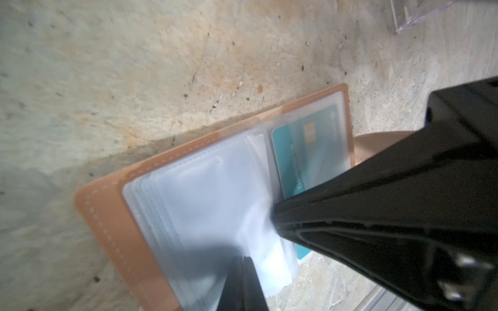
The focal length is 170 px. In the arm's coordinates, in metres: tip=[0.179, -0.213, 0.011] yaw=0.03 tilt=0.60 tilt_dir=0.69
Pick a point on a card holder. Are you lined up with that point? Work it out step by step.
Card holder: at (108, 220)
Where the gripper would land if lowered vertically: (232, 257)
Offset right in the picture ≈ -0.056 m
Offset up in the picture ≈ 0.033 m
Picture right, in the arm's axes = (cos(yaw), sin(yaw)) = (cos(0.03), sin(0.03)) = (1.000, 0.030)
Picture up, in the arm's axes = (-sin(yaw), cos(yaw)) = (-0.030, 1.000)
Move = offset right × picture right + offset up × picture up = -0.056 × (1.000, 0.030) + 0.033 × (-0.030, 1.000) = (-0.057, 0.031) m
Target = tip + move = (0.179, -0.213) + (-0.057, 0.031) = (0.122, -0.182) m
Distance to move = √((-0.057)² + 0.031²) = 0.065 m
Lined up (within 0.02 m)? 0.065 ≥ 0.02, so no
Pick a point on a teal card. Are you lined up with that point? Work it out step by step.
Teal card: at (304, 158)
Where the gripper would land if lowered vertically: (232, 257)
Offset right in the picture ≈ 0.054 m
Offset up in the picture ≈ 0.051 m
Picture right, in the arm's axes = (cos(yaw), sin(yaw)) = (cos(0.03), sin(0.03)) = (1.000, 0.030)
Picture up, in the arm's axes = (-sin(yaw), cos(yaw)) = (-0.030, 1.000)
Move = offset right × picture right + offset up × picture up = 0.054 × (1.000, 0.030) + 0.051 × (-0.030, 1.000) = (0.052, 0.053) m
Target = tip + move = (0.179, -0.213) + (0.052, 0.053) = (0.231, -0.160) m
Distance to move = √(0.052² + 0.053²) = 0.074 m
Lined up (within 0.02 m)? 0.074 ≥ 0.02, so no
